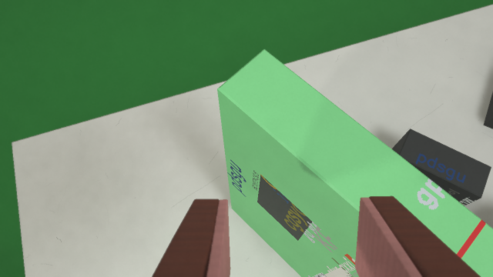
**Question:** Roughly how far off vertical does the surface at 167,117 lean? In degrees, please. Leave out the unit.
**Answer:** 90

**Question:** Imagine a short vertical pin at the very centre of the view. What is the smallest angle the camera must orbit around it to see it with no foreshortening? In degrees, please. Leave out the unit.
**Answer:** 66

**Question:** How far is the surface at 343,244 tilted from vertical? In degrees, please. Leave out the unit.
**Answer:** 0

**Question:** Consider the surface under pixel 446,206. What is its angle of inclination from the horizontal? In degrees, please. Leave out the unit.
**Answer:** 0

